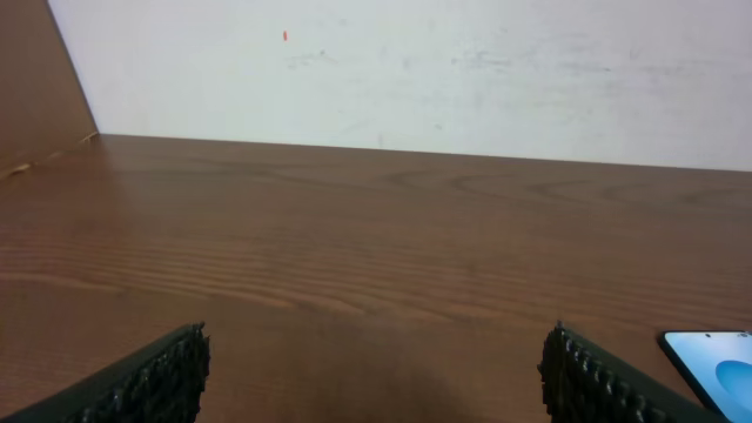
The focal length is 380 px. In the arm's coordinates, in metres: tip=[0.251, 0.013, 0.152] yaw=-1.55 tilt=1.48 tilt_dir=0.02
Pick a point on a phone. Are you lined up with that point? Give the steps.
Phone: pixel (717, 370)
Spot straight below the gripper: below the image
Offset right in the image: about 0.249 m
Offset up in the image: about 0.110 m
Image right, in the arm's axes = (cos(yaw), sin(yaw)) = (cos(-1.55), sin(-1.55)) = (0.021, -1.000)
Image up, in the arm's axes = (-sin(yaw), cos(yaw)) = (1.000, 0.021)
Move = offset right * image right + offset up * image up = 0.249 * (0.021, -1.000) + 0.110 * (1.000, 0.021) = (0.115, -0.247) m
Target = tip + move = (0.251, 0.013) + (0.115, -0.247) = (0.366, -0.234) m
Length of the move = sqrt(0.115^2 + (-0.247)^2) = 0.272 m
Lined up (within 0.02 m)? 0.272 >= 0.02, so no
